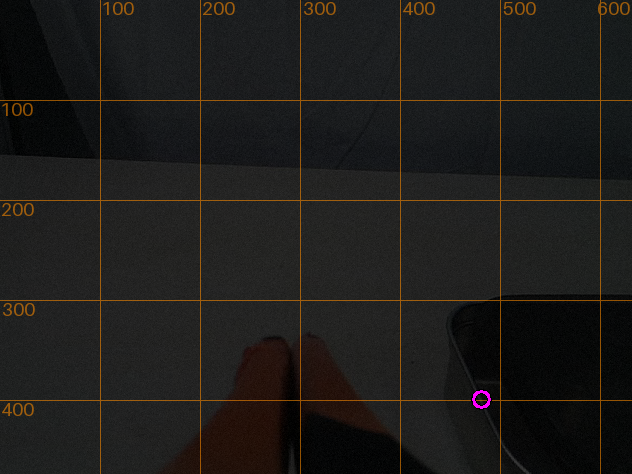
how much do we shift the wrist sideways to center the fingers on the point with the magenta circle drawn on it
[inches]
Estimate: 4.1 in right.
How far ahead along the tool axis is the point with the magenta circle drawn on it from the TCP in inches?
Around 5.5 in to go.
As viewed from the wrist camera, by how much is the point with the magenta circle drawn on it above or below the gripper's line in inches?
A correction of 4.4 in down.
